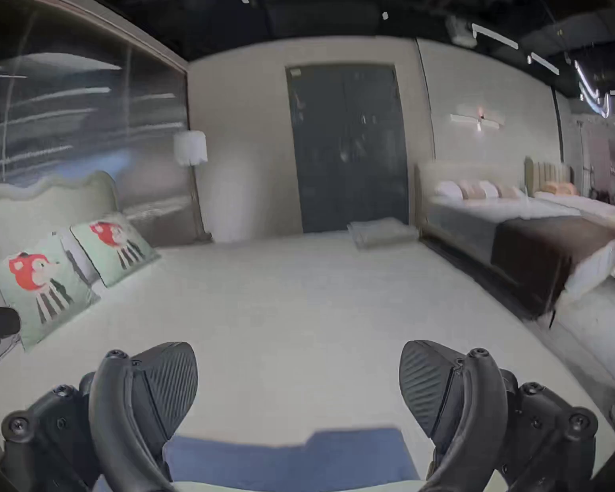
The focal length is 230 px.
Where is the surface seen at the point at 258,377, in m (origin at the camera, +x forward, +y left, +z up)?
(0.376, 0.092, -0.251)

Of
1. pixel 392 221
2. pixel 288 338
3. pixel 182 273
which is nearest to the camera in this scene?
pixel 288 338

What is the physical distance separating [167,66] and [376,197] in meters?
3.223

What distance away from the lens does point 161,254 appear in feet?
3.980

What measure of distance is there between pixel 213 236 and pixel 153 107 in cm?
184.4

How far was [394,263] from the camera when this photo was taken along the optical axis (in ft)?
2.659

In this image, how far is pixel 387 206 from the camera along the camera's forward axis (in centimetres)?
282.4

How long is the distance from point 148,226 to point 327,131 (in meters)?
2.279

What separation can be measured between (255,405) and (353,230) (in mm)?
1006

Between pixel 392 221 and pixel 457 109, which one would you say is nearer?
pixel 392 221

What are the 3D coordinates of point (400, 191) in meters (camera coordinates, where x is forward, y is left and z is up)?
(2.759, -1.229, 0.715)

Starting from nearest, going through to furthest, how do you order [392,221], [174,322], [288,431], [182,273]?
[288,431] → [174,322] → [182,273] → [392,221]

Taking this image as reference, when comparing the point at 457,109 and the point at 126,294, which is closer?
the point at 126,294

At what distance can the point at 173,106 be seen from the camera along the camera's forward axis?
6.867 feet

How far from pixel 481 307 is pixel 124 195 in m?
2.284

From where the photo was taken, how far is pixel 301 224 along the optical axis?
2897mm

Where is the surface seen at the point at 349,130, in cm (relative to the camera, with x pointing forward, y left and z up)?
(253.6, -52.7, 143.2)

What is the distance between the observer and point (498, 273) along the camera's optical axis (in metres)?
1.320

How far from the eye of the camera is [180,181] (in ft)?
7.715

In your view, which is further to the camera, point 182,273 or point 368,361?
point 182,273

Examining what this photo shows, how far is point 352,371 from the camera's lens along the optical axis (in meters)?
0.374

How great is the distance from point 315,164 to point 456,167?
6.096 ft

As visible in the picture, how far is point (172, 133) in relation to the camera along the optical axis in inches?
84.29
